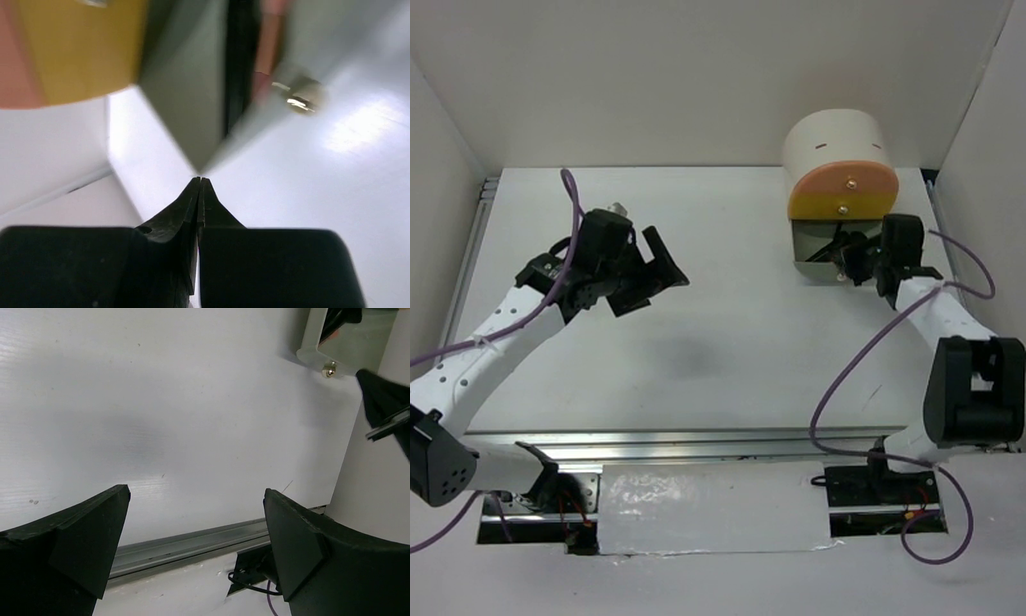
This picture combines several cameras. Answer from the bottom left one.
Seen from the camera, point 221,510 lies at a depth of forty-seven centimetres.
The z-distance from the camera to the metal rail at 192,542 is forty-seven centimetres.
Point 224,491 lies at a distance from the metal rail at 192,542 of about eleven centimetres.
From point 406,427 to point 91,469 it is forty-two centimetres.
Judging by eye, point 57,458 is twenty-nine centimetres from the camera.
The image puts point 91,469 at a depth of thirty-one centimetres.
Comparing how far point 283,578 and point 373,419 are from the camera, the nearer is point 283,578.
